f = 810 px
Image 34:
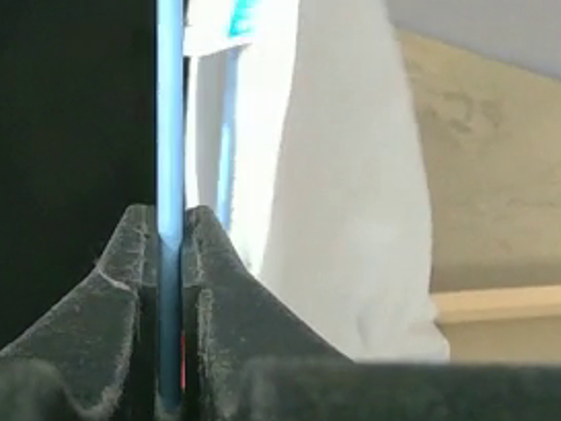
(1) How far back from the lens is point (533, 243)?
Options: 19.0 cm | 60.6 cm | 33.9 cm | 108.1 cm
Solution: 60.6 cm
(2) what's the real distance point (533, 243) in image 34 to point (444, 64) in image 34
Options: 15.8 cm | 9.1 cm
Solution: 15.8 cm
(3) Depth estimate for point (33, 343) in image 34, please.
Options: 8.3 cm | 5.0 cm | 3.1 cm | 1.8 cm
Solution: 8.3 cm
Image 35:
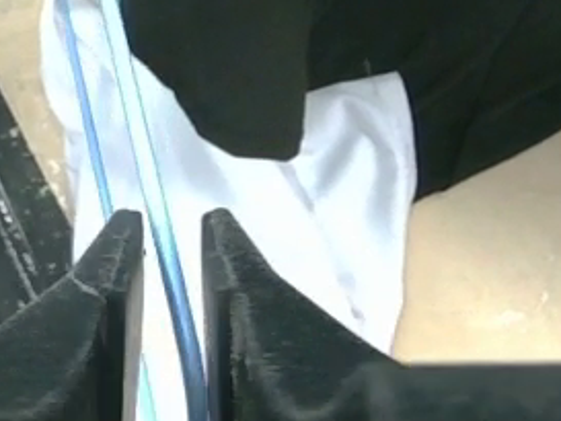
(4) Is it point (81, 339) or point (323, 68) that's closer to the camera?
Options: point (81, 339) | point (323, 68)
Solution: point (81, 339)
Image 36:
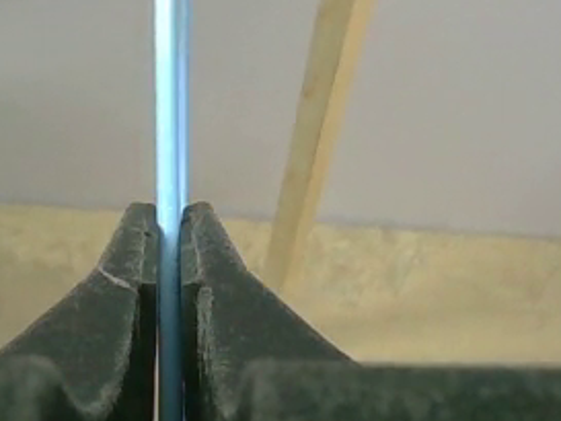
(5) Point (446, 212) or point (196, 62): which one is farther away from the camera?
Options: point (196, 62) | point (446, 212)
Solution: point (446, 212)
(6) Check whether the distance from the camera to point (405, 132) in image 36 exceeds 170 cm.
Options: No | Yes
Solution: No
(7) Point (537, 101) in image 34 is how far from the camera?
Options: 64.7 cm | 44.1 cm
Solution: 64.7 cm
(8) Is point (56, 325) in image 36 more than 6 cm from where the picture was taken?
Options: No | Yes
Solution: Yes
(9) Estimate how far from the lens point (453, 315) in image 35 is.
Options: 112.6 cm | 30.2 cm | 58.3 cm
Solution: 58.3 cm
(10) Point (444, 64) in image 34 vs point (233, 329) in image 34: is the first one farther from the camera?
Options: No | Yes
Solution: Yes
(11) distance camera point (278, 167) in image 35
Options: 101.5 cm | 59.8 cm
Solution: 59.8 cm
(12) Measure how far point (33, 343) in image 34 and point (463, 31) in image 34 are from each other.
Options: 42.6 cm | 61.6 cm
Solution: 61.6 cm
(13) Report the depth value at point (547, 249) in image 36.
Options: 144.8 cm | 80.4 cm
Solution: 80.4 cm
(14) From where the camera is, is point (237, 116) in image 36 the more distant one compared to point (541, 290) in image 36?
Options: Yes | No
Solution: No
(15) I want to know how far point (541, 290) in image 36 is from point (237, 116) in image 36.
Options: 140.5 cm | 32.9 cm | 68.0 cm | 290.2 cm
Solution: 32.9 cm
